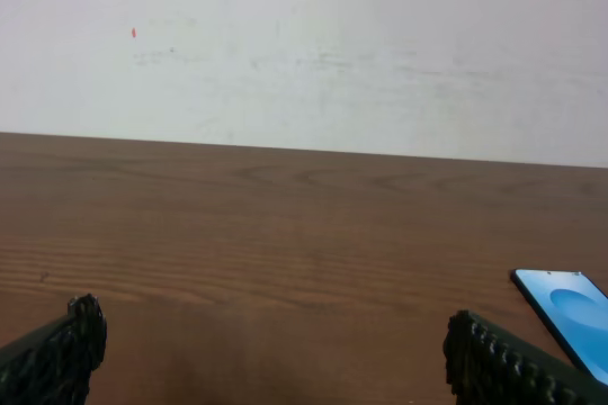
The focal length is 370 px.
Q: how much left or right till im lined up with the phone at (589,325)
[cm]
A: I'd say 27.2 cm right.
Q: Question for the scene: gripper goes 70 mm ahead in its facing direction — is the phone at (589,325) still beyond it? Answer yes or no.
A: Yes
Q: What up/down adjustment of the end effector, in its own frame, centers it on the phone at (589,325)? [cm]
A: Move 16.0 cm down.
